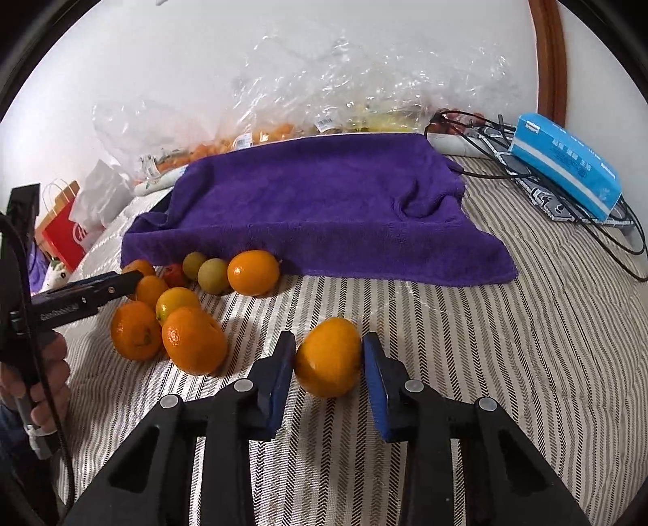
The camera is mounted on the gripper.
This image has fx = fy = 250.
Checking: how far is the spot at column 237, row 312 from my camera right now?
16.3 cm
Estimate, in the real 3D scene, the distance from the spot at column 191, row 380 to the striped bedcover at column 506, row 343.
19.3 cm
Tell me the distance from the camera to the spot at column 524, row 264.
14.9 cm
